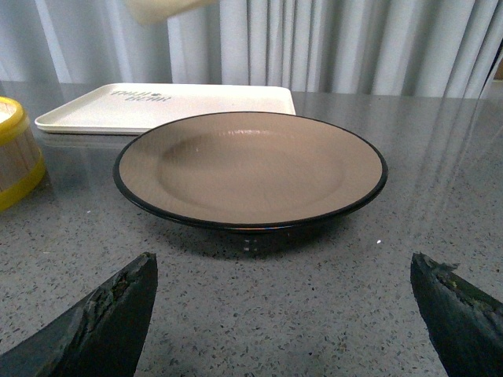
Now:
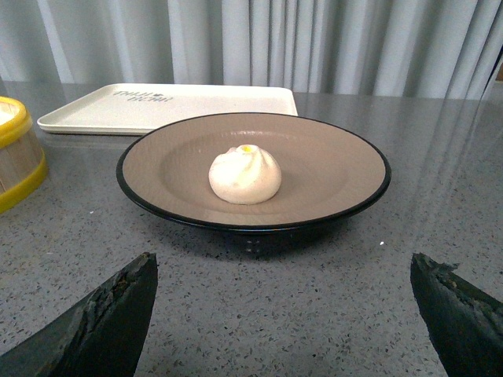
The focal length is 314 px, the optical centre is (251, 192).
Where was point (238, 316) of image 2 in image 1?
[234, 315]
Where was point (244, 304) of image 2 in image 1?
[240, 303]
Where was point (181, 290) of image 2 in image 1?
[177, 289]
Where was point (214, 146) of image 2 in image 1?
[212, 145]
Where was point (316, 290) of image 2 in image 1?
[313, 288]
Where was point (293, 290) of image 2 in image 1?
[290, 288]
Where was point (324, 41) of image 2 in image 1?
[323, 40]
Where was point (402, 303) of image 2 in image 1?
[399, 301]
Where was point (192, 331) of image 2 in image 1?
[189, 330]
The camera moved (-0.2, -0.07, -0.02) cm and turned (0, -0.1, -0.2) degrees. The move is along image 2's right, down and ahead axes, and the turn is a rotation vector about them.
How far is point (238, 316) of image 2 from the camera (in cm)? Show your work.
In image 1: (234, 315)
Lens distortion: small
Corrected for the turn = (234, 315) rotated by (0, 0.1, 0.2) degrees = (234, 315)
Parallax in x = 234 − 238 = -4 px, too small to triangulate
Depth by eye ≈ 18.4 cm
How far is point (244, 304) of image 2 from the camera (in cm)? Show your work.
In image 1: (240, 303)
Lens distortion: small
Corrected for the turn = (240, 303) rotated by (0, 0.1, 0.2) degrees = (240, 303)
Parallax in x = 240 − 244 = -4 px, too small to triangulate
Depth by eye ≈ 19.1 cm
